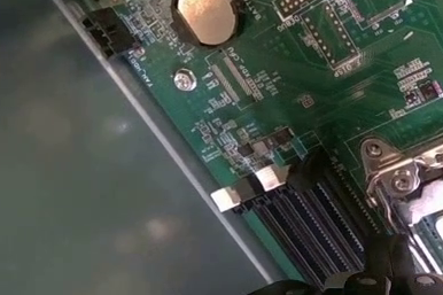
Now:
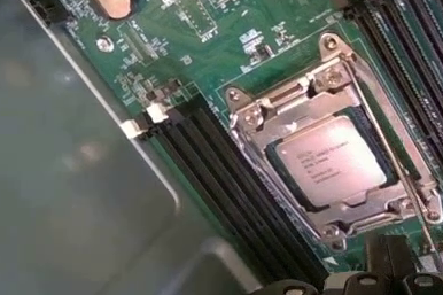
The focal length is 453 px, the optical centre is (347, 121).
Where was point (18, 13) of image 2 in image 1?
[64, 39]
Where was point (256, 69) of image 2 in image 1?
[412, 113]
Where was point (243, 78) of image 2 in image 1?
[391, 126]
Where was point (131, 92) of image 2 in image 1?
[216, 145]
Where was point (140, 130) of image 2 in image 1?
[239, 201]
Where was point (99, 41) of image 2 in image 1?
[177, 77]
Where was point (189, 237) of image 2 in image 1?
out of view
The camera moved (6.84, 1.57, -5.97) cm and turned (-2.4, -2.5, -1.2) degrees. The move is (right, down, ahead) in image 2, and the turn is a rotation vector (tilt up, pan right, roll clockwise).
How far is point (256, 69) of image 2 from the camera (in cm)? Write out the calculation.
Match in image 1: (412, 113)
Lens distortion: small
Without the rotation = (412, 113) rotated by (2.4, 2.5, 1.2) degrees = (433, 95)
Parallax in x = 433 - 256 = 177 px
Pixels from centre = 433 - 347 = 86 px
Depth = (focal length × move right - pixels from centre × move ahead) / parallax = (453 × 6.84 - 86 × (-5.97)) / 177 = (3098.52 - (-513.42)) / 177 = 3611.94 / 177 = 20.4 cm
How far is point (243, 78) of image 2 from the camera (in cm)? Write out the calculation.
Match in image 1: (391, 126)
Lens distortion: small
Without the rotation = (391, 126) rotated by (2.4, 2.5, 1.2) degrees = (411, 108)
Parallax in x = 411 - 243 = 168 px
Pixels from centre = 411 - 347 = 64 px
Depth = (focal length × move right - pixels from centre × move ahead) / parallax = (453 × 6.84 - 64 × (-5.97)) / 168 = (3098.52 - (-382.08)) / 168 = 3480.6 / 168 = 20.7 cm
